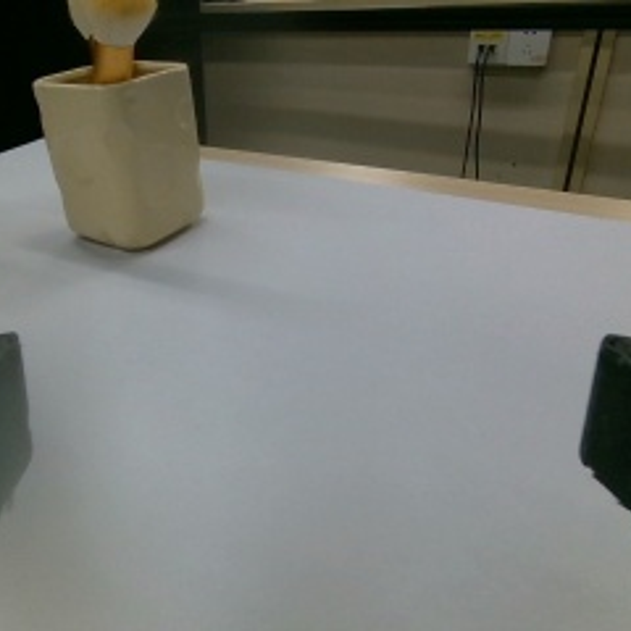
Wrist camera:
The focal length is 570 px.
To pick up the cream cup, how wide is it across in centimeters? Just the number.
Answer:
9.5
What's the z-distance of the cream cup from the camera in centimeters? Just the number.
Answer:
34.8
